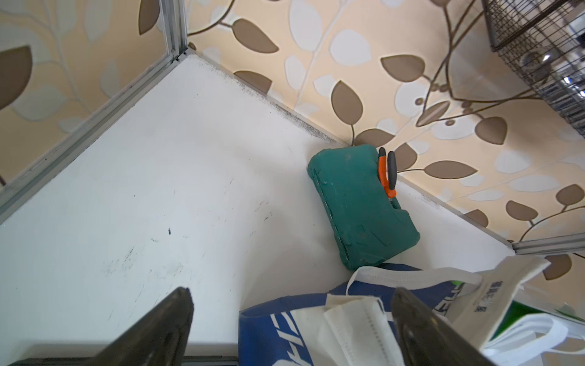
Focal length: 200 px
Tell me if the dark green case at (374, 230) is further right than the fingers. Yes.
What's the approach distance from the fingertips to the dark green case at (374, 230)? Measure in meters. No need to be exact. The dark green case at (374, 230): 0.26 m.
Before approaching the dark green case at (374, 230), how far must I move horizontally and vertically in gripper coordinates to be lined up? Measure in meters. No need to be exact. Shift 0.17 m to the right and 0.18 m down.
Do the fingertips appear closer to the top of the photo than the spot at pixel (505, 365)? Yes.
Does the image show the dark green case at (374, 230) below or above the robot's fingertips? The dark green case at (374, 230) appears above the robot's fingertips in the image.
